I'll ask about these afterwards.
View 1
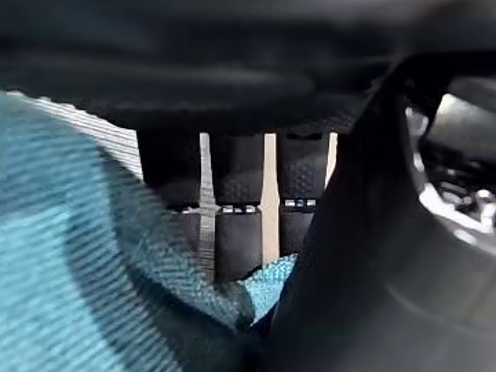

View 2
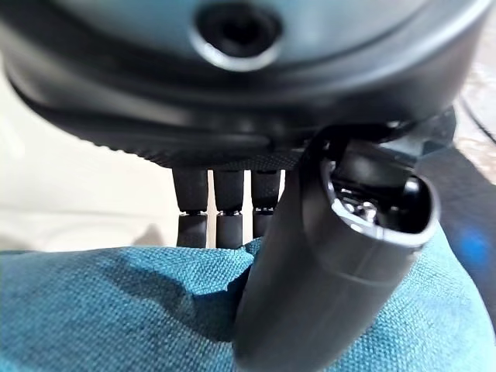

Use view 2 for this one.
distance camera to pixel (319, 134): 69 mm
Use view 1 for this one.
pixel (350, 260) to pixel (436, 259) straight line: 17 mm
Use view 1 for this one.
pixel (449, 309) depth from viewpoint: 65 mm
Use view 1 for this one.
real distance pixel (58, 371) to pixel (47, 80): 52 mm
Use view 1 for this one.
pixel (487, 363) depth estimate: 69 mm
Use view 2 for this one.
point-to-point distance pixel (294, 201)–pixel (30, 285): 118 mm
